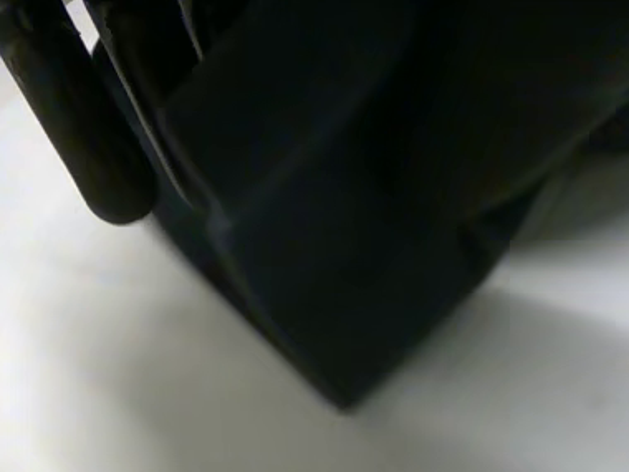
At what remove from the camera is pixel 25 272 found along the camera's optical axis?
0.757 ft

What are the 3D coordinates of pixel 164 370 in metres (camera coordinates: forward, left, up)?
(0.166, 0.038, -0.034)

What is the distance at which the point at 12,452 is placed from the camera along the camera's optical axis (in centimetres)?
16.5

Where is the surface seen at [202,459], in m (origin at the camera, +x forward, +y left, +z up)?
(0.141, 0.024, -0.048)

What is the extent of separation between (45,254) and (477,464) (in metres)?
0.175

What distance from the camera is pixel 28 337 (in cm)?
20.0

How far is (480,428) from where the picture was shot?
123 mm

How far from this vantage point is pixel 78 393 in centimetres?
17.1

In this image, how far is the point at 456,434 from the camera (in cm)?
12.4

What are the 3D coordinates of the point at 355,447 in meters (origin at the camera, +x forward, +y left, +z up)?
(0.130, -0.008, -0.042)

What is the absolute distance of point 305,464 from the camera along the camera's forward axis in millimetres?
131

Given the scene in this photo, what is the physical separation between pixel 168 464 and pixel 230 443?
1.6 cm

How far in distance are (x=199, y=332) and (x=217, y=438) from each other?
3.5 cm

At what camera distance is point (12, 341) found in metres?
0.201

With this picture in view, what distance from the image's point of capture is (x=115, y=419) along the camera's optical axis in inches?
6.26
